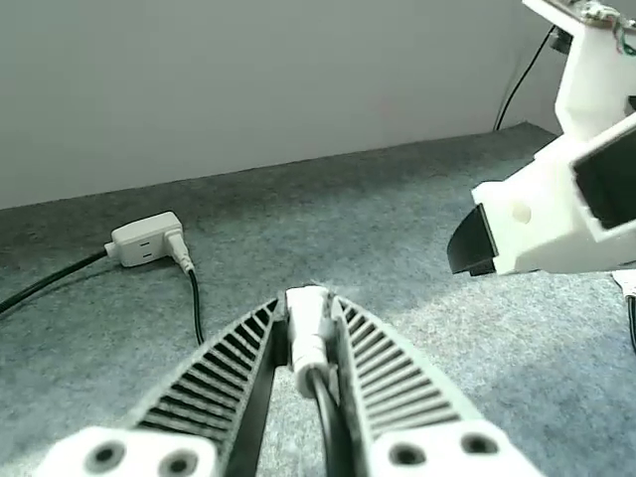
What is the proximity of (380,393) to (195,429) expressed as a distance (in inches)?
1.42

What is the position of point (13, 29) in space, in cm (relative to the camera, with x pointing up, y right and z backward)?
(16.2, -23.5, -34.4)

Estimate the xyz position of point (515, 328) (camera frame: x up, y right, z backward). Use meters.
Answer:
(-0.064, 0.141, -0.321)

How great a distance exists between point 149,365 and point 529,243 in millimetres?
221

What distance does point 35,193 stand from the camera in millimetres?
412

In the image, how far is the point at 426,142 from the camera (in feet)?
2.094

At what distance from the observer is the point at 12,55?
35.2 cm

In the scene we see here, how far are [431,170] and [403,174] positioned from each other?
4.2 cm

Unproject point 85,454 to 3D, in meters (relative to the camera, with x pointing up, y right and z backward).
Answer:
(-0.034, -0.037, -0.071)

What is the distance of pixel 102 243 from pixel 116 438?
13.12 inches

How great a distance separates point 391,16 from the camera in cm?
51.0

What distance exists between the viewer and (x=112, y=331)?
294 millimetres

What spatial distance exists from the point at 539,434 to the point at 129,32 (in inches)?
16.74

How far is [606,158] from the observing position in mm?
145

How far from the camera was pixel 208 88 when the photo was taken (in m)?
0.445

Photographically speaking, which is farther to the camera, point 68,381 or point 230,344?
point 68,381

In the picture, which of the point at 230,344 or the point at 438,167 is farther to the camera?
the point at 438,167

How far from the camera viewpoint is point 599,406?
267 millimetres

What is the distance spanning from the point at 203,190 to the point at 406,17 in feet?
1.009

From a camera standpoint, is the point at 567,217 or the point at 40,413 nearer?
the point at 567,217

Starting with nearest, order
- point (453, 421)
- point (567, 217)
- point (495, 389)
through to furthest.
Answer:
point (453, 421) → point (567, 217) → point (495, 389)

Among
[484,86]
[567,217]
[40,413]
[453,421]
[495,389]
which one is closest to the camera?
[453,421]

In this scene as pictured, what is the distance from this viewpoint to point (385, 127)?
58.4 centimetres
